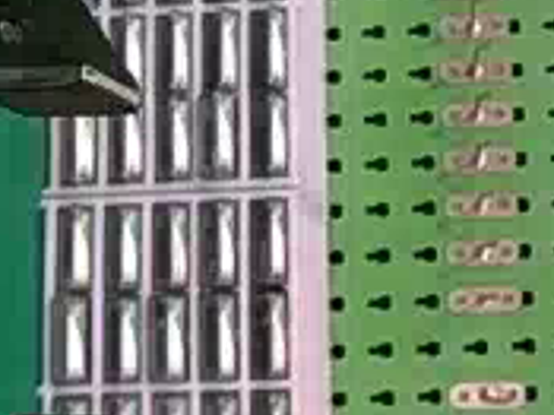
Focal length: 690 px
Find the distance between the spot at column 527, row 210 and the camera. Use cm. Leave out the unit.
70.3

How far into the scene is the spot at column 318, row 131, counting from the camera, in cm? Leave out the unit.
70.4

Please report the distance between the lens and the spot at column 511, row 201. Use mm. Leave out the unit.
696

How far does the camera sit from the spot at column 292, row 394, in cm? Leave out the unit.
56.7

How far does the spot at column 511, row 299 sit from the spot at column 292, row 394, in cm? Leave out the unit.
26.0

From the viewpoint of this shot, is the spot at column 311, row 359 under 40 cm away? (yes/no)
No

